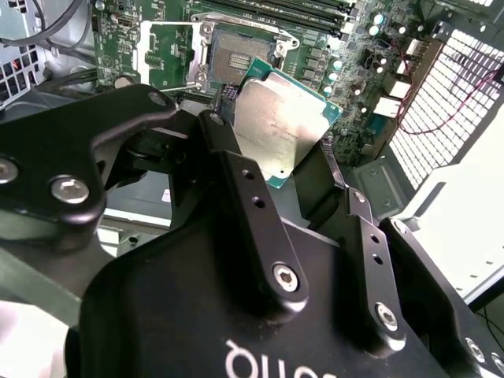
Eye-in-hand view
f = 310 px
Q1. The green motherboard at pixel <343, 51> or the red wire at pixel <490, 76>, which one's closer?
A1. the red wire

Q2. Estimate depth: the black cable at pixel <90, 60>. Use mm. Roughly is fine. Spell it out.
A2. three hundred twenty-four millimetres

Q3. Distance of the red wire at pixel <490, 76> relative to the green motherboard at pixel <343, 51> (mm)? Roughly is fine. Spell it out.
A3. one hundred thirty-four millimetres

